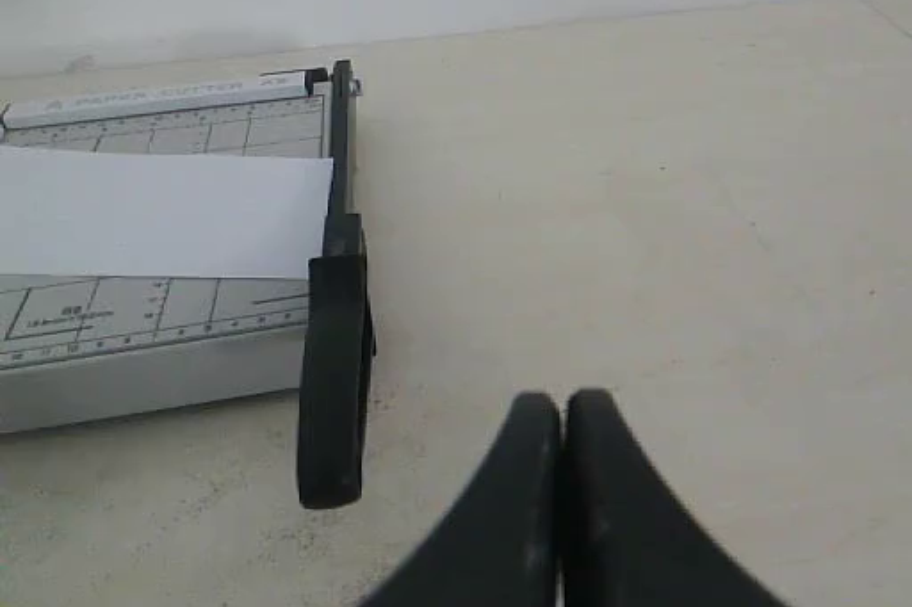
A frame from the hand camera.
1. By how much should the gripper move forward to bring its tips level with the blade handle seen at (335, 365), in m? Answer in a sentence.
Counting only the direction the gripper points, the blade handle seen at (335, 365) is ahead of the jaw tips by 0.145m.
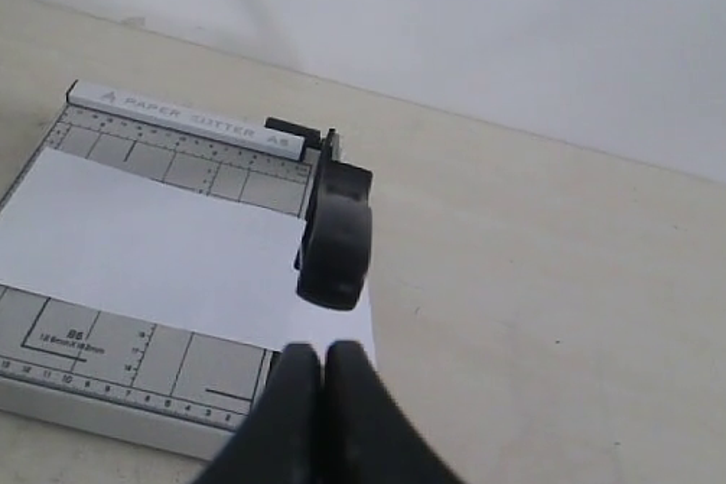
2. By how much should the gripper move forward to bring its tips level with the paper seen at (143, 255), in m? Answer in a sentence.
Counting only the direction the gripper points, the paper seen at (143, 255) is ahead of the jaw tips by 0.270m.
